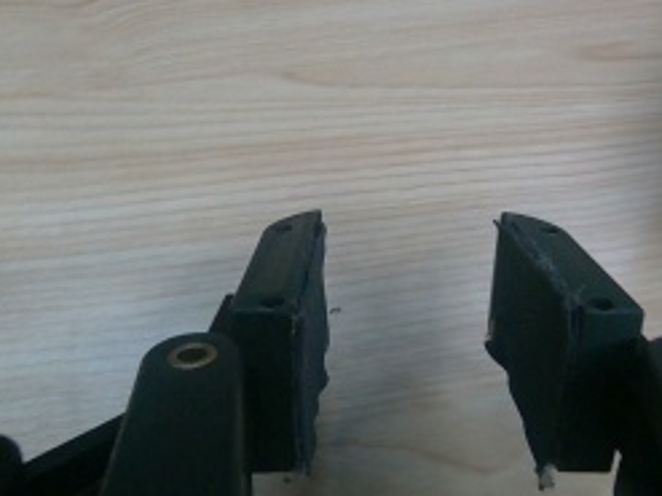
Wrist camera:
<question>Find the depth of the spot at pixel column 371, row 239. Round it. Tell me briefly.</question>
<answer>Maybe 5 inches.</answer>
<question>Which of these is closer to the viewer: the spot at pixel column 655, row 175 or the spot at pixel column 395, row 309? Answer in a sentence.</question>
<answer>It looks like the spot at pixel column 395, row 309 is nearer.</answer>
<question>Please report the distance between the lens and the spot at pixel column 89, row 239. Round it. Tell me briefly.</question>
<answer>5 inches, roughly.</answer>
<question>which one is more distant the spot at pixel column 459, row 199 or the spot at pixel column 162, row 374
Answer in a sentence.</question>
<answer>The spot at pixel column 459, row 199 is the farther one.</answer>
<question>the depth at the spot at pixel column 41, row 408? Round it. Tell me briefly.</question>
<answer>Somewhere near 4 inches.</answer>
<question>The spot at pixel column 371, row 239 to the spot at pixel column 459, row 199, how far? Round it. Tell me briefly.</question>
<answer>Roughly 1 inch in a straight line.</answer>
